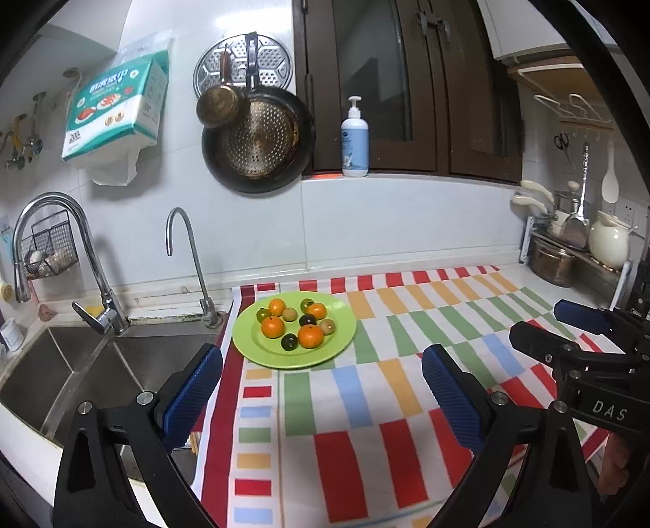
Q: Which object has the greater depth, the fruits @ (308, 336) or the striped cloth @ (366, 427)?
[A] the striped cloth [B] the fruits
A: [B] the fruits
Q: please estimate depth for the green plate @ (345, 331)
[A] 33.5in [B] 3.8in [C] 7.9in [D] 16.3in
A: [D] 16.3in
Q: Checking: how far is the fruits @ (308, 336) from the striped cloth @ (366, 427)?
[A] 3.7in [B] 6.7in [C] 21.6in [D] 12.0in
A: [B] 6.7in
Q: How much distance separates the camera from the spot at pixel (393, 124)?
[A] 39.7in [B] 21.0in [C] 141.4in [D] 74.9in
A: [B] 21.0in
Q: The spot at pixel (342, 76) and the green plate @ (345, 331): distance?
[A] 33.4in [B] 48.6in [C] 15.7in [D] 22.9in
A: [D] 22.9in
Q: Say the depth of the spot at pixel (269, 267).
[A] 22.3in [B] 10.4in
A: [A] 22.3in
